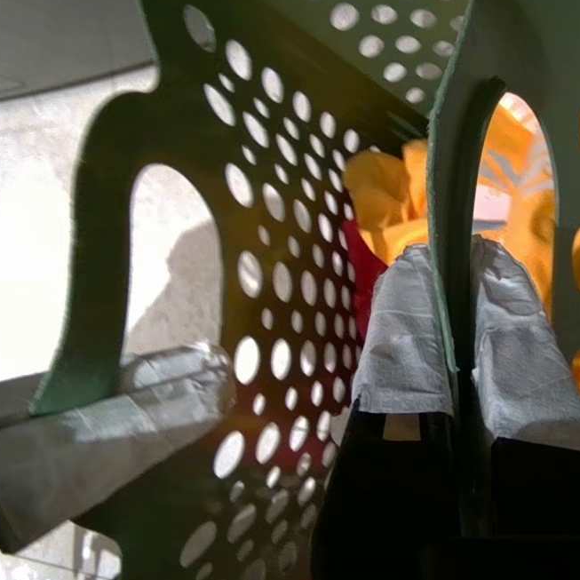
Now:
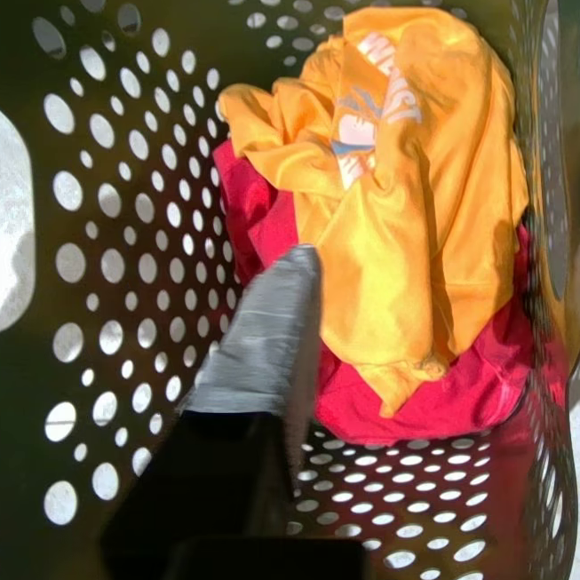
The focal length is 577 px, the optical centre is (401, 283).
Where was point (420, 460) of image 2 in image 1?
hidden
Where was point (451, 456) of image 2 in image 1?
hidden
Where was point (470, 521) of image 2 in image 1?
out of view
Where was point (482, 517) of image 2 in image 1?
out of view
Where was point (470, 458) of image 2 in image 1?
out of view
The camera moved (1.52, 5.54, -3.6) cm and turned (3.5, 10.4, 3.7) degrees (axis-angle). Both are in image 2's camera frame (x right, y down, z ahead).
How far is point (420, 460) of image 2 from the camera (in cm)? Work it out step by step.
Match in image 1: hidden, so can't triangulate
Estimated depth ≈ 44.5 cm
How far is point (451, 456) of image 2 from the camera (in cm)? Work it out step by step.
Match in image 1: hidden, so can't triangulate
Estimated depth ≈ 44.4 cm
